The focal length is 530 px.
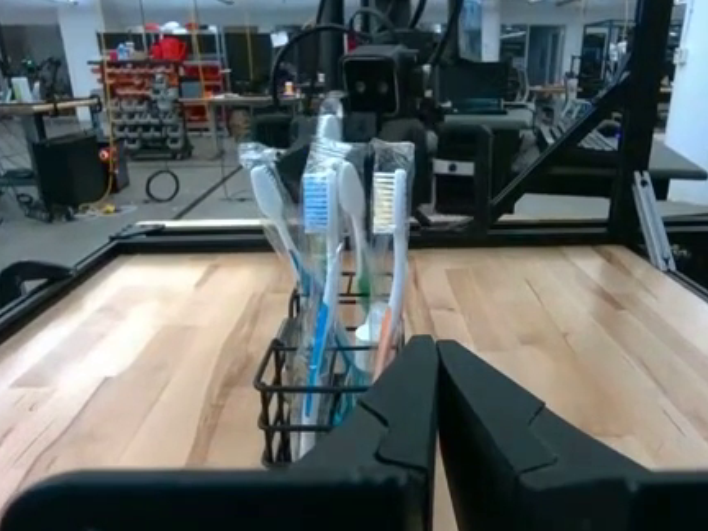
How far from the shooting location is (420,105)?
1.393 ft

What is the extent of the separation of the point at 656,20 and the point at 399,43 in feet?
1.35

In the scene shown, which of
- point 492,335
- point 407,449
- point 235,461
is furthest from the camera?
point 492,335

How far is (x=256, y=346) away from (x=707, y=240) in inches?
24.91

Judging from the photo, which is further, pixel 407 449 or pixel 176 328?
pixel 176 328

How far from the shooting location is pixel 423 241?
742mm

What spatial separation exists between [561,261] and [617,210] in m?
0.13

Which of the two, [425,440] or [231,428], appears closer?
[425,440]

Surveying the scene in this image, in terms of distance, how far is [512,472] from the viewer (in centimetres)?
5.8

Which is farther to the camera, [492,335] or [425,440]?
[492,335]

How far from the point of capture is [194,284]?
25.82 inches

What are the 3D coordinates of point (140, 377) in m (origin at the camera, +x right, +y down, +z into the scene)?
(-0.185, 0.098, 0.472)

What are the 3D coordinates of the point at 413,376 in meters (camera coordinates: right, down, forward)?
(0.010, 0.018, 0.085)

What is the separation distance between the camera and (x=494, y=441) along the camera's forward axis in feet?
0.21

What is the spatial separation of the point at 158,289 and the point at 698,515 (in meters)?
0.66

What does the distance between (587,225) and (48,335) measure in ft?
2.31

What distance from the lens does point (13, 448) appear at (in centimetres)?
39.9

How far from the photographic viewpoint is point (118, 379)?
470 millimetres

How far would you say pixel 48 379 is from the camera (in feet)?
1.56

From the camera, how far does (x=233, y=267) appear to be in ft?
2.29

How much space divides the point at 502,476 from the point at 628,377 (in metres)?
0.44

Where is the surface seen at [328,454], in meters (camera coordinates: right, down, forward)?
(-0.003, 0.022, 0.062)

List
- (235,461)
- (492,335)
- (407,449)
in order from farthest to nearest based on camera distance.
(492,335), (235,461), (407,449)
